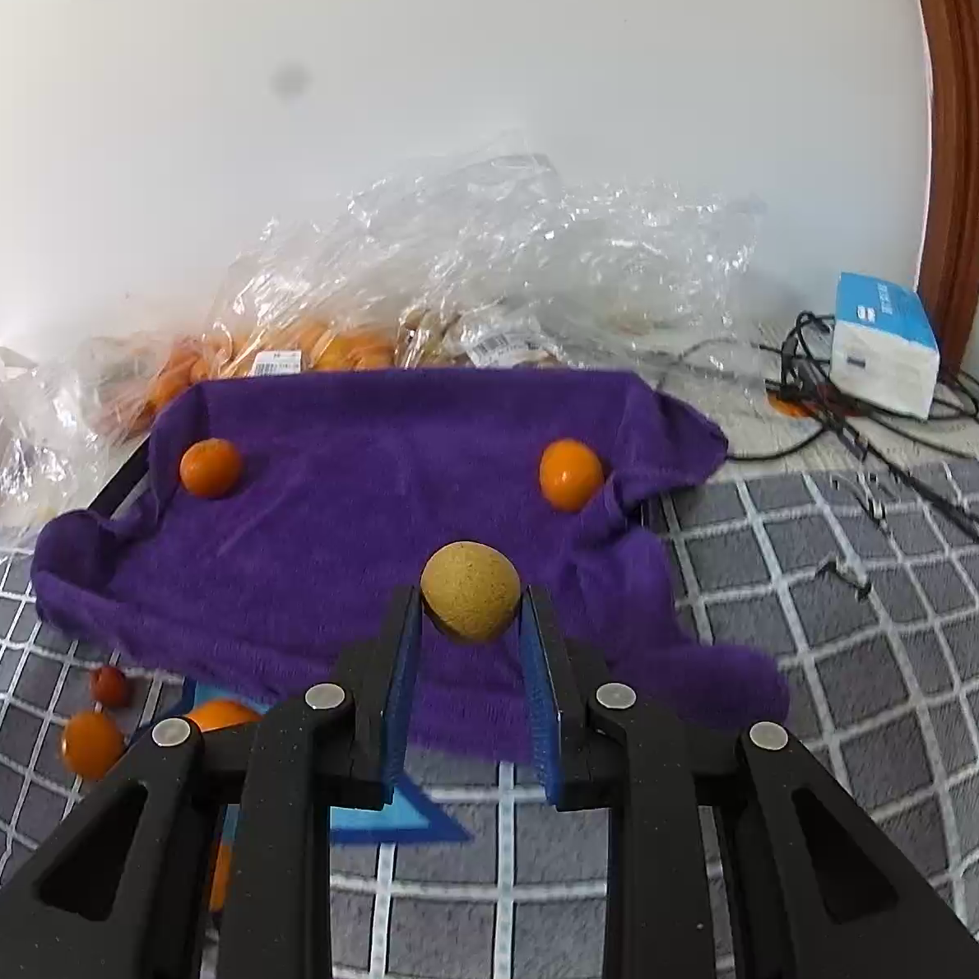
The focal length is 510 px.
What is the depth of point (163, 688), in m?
0.20
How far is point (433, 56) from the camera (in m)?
0.30
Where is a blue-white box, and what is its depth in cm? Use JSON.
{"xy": [883, 343], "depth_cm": 25.6}
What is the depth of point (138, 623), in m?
0.19
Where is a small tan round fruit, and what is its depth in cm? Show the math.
Position in the image: (470, 590)
Endpoints: (423, 568), (514, 614)
Size in the image = √((514 − 423)² + (614 − 568)²) = 102 px
Real size ≈ 2.4 cm
Depth = focal length × real size / size in the image = 510 × 2.4 / 102 = 12.0 cm
